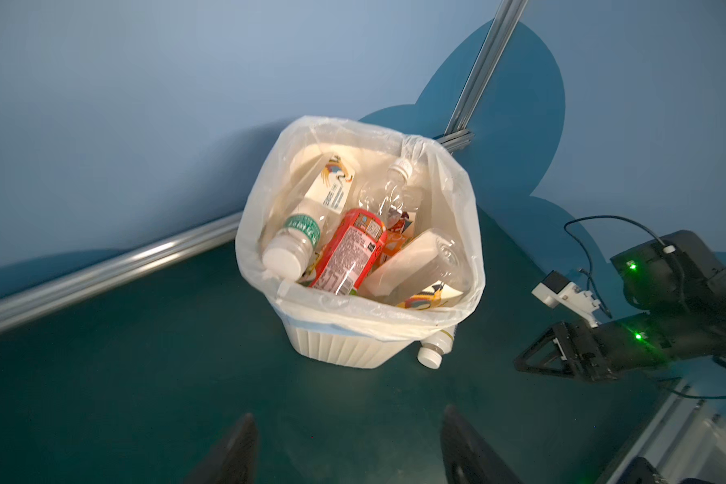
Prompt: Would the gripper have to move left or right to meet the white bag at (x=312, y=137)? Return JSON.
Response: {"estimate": "left"}

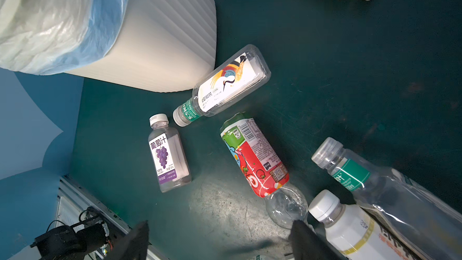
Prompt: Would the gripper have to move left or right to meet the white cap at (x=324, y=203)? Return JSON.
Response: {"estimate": "right"}

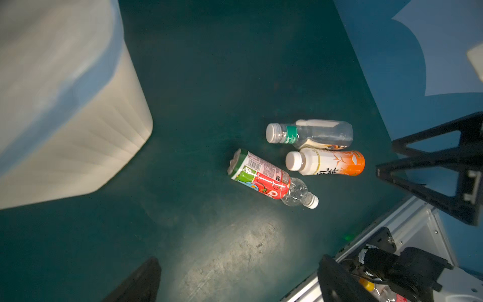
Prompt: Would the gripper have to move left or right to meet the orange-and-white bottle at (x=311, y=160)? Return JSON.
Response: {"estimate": "right"}

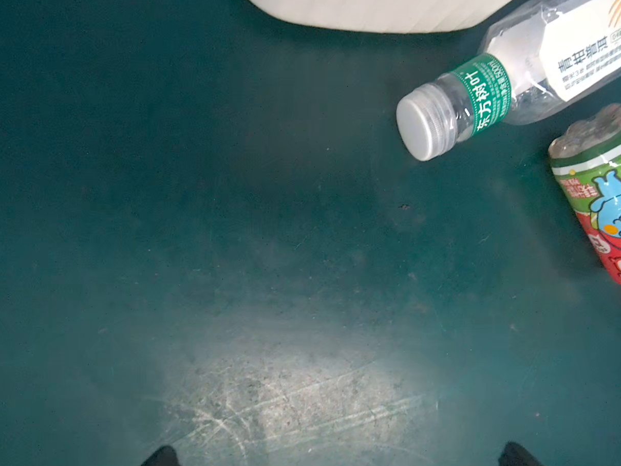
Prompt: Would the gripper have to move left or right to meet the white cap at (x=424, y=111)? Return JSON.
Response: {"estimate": "right"}

